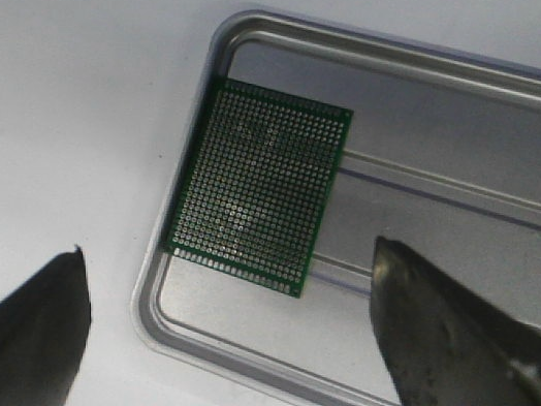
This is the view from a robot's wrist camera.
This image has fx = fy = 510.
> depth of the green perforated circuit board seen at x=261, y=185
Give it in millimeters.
approx. 217 millimeters
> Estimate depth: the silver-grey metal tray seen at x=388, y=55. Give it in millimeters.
approx. 214 millimeters
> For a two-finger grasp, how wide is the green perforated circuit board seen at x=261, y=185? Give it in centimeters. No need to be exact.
approx. 6 centimeters
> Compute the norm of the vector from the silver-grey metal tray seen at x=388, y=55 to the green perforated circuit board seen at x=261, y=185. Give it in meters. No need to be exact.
approx. 0.08 meters
